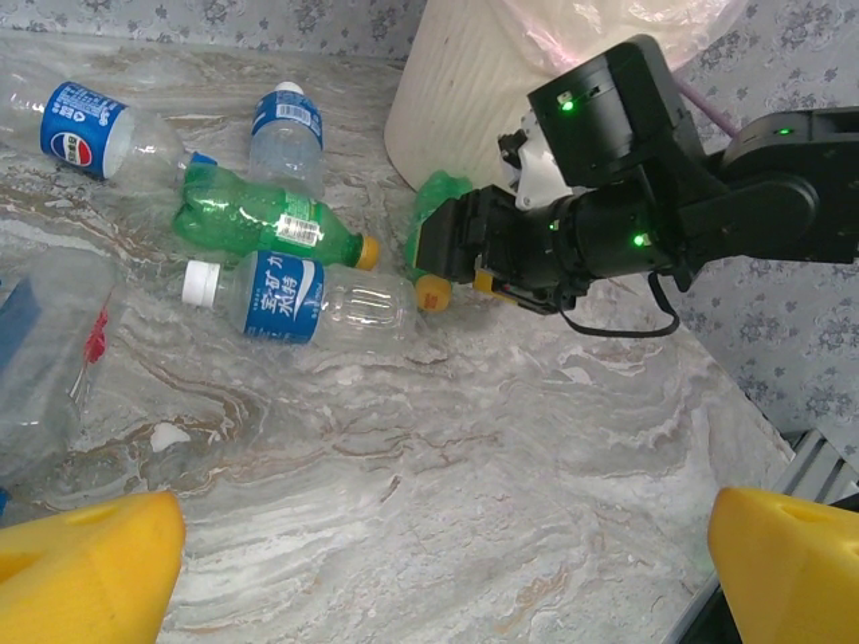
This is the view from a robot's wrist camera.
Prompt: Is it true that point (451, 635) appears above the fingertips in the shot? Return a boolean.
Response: False.

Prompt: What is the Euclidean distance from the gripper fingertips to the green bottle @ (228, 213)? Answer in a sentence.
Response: The gap from the gripper tips to the green bottle @ (228, 213) is around 34.4 centimeters.

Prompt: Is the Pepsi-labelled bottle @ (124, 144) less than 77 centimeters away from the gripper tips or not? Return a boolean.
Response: true

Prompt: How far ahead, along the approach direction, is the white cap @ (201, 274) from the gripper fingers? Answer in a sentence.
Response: Moving straight along its axis, the tool tip reaches the level of the white cap @ (201, 274) after 25.8 centimeters.

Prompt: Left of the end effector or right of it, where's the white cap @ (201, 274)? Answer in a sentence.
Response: In the photo, the white cap @ (201, 274) is found to the left of the gripper.

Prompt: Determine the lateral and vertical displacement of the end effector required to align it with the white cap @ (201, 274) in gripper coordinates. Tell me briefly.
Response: Shift 16.0 centimeters to the left and 4.9 centimeters down.

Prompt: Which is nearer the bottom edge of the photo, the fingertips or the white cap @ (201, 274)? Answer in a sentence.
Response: The fingertips are nearer the bottom of the photo than the white cap @ (201, 274).

